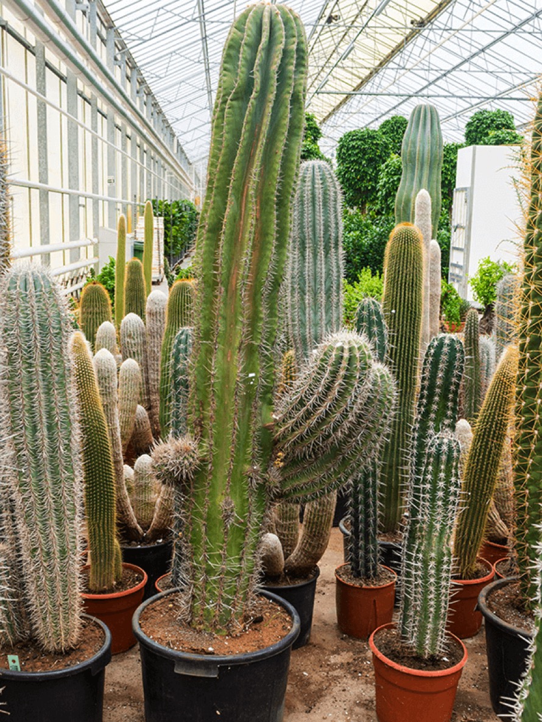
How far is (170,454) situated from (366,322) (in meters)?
1.38

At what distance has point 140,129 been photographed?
37.4ft

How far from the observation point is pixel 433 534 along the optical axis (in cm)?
260

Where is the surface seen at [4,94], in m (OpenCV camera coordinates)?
(-2.31, -2.31, 6.32)

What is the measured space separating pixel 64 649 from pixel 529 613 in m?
1.73

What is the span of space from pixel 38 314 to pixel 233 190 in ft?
2.30

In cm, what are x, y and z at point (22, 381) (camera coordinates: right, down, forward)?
(-74, 6, 218)

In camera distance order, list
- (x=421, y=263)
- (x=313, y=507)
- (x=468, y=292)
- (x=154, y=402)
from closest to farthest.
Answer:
(x=313, y=507) → (x=421, y=263) → (x=154, y=402) → (x=468, y=292)

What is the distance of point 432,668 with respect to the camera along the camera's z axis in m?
2.58

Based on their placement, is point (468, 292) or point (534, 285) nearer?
point (534, 285)

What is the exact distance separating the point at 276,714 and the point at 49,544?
0.93m

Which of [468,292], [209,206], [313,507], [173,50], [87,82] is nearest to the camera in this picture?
[209,206]

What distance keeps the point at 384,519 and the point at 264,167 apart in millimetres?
2406

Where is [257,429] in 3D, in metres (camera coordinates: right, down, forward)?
(-0.04, 0.22, 2.37)

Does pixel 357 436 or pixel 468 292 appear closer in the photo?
pixel 357 436

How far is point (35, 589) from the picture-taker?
2.28 m

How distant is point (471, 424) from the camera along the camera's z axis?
4.84 meters

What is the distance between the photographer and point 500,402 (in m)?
3.36

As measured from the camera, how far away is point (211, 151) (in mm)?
2287

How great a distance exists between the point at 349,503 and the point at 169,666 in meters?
1.32

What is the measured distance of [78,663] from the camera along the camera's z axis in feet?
7.46

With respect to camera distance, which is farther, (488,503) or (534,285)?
(488,503)

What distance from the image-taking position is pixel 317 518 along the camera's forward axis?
3279 mm
